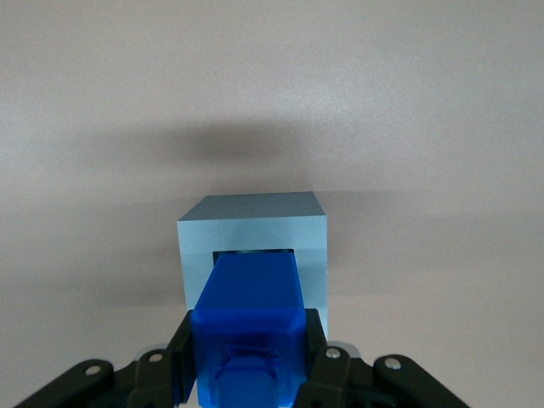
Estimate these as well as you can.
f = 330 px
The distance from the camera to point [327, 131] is 26 cm.
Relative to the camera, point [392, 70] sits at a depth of 25 cm.
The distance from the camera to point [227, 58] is 25 cm.
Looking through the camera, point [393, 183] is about 27 cm away.
